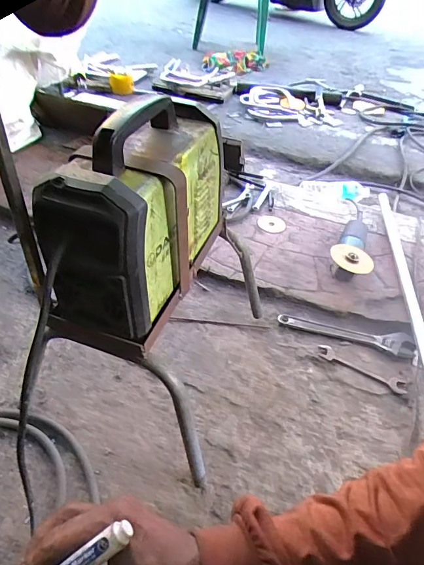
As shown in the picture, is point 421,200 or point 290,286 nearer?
point 290,286

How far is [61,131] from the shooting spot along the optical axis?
1.36 m

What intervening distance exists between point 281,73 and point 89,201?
209.3 cm

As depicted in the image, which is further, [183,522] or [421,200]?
[421,200]

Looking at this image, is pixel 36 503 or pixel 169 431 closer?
pixel 36 503

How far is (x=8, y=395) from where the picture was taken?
706 mm

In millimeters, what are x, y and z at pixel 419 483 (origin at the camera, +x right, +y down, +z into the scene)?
(153, 148, 304)

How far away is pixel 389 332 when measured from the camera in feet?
2.93

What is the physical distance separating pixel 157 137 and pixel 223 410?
468 mm

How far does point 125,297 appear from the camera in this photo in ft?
1.52

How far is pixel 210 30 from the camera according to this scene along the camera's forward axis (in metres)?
2.54

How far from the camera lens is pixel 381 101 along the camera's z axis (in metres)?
2.15

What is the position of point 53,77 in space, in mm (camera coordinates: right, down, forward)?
(-471, -612, 1236)

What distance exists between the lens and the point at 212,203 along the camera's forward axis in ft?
2.05

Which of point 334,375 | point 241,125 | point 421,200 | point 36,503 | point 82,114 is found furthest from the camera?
point 241,125

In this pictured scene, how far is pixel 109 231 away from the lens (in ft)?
1.36

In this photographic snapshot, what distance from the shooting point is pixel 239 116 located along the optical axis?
1.81 meters

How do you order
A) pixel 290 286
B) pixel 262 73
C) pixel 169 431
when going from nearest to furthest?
pixel 169 431 < pixel 290 286 < pixel 262 73

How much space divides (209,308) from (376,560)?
64.9cm

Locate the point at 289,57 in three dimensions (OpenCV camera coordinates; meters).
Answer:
(0.455, -1.318, 2.430)

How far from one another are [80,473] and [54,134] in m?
1.10

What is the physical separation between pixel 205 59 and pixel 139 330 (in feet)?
7.00

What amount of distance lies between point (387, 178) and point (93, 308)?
1.53 m
